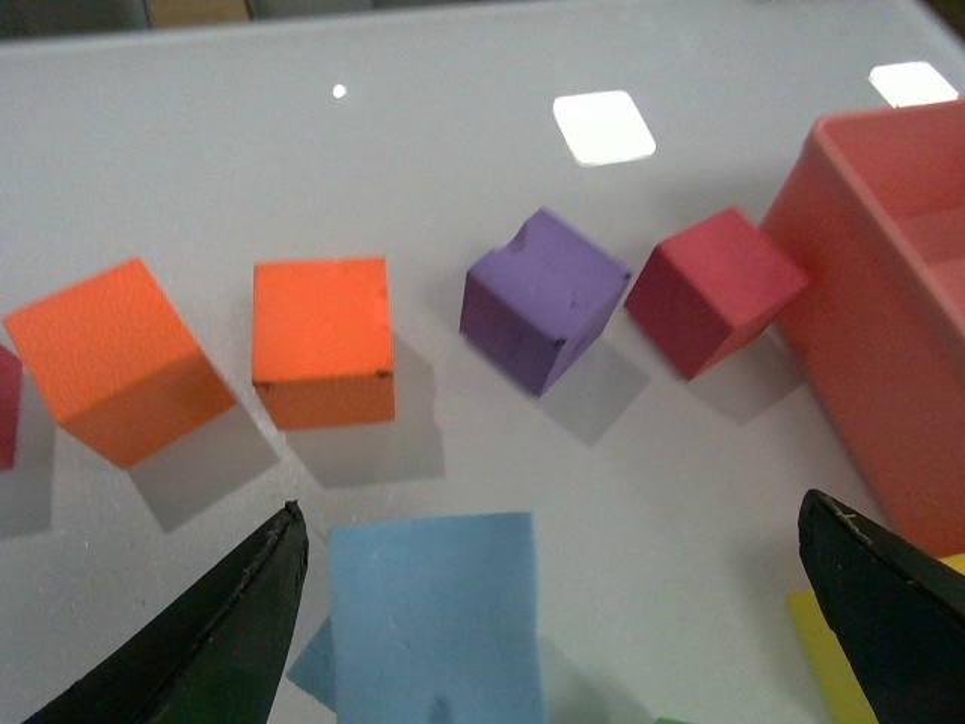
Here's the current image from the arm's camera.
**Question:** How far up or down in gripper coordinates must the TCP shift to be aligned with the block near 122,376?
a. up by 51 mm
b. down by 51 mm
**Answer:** b

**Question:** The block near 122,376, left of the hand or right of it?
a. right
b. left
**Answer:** b

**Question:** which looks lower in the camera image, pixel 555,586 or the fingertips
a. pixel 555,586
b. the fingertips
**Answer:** a

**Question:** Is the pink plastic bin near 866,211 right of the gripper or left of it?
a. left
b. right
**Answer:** b

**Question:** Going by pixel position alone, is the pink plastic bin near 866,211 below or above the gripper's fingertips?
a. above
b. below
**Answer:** a

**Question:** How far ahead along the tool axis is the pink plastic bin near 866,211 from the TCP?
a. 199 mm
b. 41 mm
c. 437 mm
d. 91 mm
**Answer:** a

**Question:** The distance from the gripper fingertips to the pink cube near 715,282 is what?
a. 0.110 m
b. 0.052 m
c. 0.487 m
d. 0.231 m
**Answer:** d

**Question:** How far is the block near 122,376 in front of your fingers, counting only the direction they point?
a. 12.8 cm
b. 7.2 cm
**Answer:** a

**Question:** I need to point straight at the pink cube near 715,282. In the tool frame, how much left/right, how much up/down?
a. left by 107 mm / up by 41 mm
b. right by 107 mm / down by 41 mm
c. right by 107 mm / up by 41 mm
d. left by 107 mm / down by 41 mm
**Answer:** b

